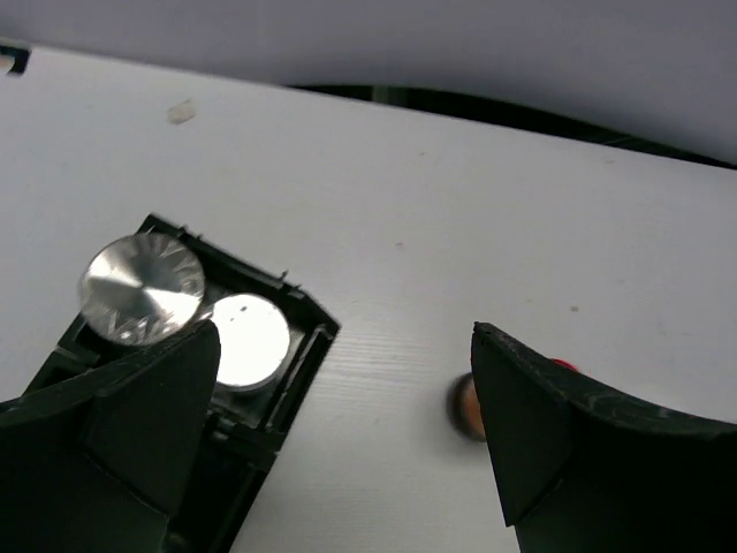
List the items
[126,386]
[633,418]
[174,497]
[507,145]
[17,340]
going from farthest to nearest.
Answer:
[507,145]
[17,340]
[174,497]
[126,386]
[633,418]

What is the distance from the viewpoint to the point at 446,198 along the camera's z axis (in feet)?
1.644

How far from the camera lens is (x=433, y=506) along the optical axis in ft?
1.355

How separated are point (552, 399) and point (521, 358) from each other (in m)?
0.023

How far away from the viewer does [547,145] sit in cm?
54.8

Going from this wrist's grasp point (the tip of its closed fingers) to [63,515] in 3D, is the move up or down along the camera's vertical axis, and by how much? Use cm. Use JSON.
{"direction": "down", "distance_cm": 2.2}

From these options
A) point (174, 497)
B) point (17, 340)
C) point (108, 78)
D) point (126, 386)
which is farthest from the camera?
point (108, 78)

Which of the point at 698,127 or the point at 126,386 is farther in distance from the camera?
the point at 698,127

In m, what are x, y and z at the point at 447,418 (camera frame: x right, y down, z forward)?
(0.085, 0.133, 0.437)

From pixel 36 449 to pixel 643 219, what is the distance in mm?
630

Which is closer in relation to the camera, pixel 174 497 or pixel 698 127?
pixel 174 497

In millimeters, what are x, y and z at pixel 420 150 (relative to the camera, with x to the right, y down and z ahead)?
(69, -148, 511)

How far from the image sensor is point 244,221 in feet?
1.476

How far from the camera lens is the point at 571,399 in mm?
83

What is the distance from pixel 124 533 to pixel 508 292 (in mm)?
447

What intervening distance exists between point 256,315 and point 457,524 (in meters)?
0.288

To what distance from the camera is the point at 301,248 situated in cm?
45.4

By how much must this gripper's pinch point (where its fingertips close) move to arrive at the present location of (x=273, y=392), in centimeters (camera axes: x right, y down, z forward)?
(-6.6, 7.5, 22.4)

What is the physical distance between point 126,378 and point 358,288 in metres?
0.364

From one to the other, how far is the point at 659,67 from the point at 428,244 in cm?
31.5

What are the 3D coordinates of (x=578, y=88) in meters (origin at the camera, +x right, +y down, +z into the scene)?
(0.257, -0.226, 0.525)

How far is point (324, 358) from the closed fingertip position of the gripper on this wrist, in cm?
25.7

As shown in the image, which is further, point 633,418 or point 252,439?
point 252,439

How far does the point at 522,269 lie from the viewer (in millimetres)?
496

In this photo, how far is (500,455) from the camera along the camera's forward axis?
0.387 feet

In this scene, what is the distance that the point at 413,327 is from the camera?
0.455 metres

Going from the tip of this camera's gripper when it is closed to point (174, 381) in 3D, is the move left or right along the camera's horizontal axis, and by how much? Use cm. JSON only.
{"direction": "left", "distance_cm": 4.2}
